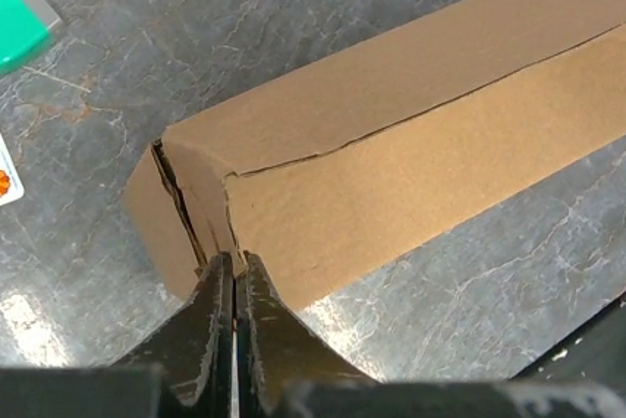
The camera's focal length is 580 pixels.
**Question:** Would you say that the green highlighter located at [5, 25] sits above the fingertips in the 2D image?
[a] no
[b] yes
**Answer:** b

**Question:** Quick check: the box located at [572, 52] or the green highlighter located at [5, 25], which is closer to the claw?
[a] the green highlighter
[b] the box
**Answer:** b

